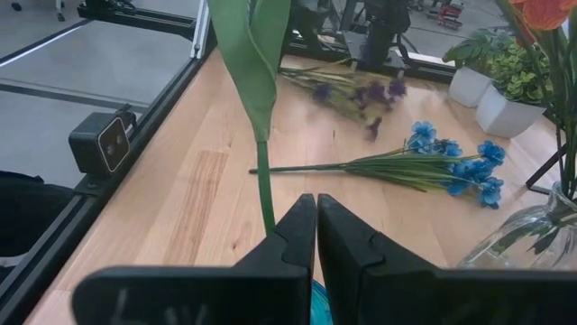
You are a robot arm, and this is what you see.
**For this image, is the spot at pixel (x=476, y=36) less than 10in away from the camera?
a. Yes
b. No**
b

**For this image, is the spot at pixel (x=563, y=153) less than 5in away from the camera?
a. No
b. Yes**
a

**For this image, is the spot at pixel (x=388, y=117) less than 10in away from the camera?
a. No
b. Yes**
a

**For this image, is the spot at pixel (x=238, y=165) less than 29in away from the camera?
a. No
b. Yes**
b

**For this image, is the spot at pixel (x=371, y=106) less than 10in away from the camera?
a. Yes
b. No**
b

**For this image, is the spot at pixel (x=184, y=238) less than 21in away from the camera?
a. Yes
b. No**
a

